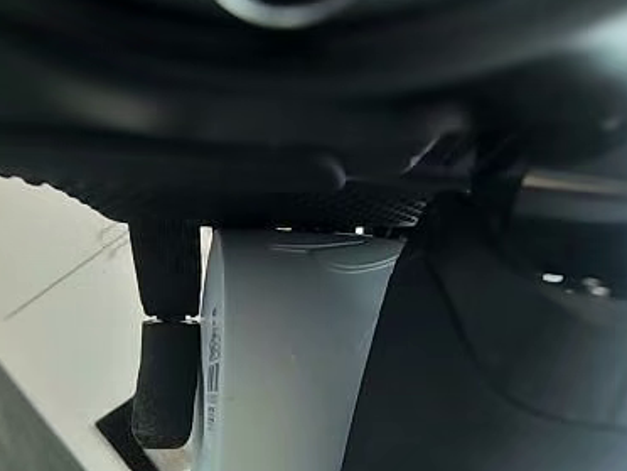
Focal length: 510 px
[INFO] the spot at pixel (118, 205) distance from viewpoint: 88 mm
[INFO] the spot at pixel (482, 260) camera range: 56 mm
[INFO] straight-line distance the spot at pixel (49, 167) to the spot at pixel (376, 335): 46 mm
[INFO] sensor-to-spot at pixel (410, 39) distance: 50 mm
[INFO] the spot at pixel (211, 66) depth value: 51 mm
